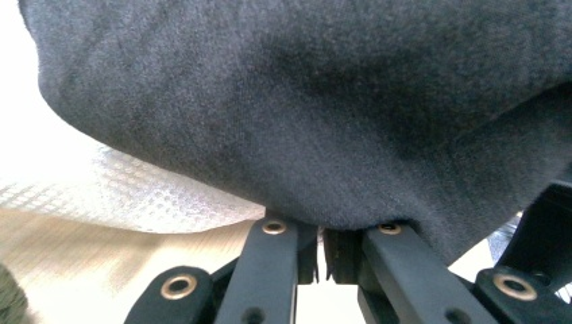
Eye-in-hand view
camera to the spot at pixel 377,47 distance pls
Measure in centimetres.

Approx. 5.8 centimeters.

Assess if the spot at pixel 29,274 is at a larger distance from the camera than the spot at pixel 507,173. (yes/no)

Yes.

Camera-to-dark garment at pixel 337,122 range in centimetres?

Approx. 6.9 centimeters.

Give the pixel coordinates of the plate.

There isn't a plate in this view.

